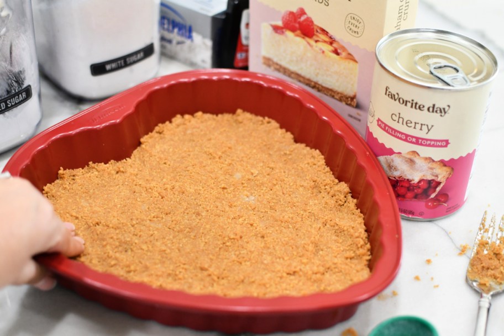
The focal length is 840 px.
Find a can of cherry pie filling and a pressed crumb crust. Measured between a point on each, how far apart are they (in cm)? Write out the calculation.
Can of cherry pie filling: pixel (429, 116), depth ≈ 56.6 cm
Pressed crumb crust: pixel (218, 211), depth ≈ 60.8 cm
Gap in the image plane ≈ 15.9 cm
Depth gap = 60.8 - 56.6 = 4.2 cm
Straight-line distance = √(gap in the image plane² + depth gap²) = √(15.9² + 4.2²) = 16.4 cm
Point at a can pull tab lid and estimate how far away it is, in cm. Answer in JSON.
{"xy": [450, 77], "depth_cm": 56.7}
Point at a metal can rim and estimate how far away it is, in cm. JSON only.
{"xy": [443, 32], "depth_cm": 60.7}
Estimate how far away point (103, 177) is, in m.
0.638
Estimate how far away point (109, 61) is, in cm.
70.1
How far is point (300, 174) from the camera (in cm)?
64.7
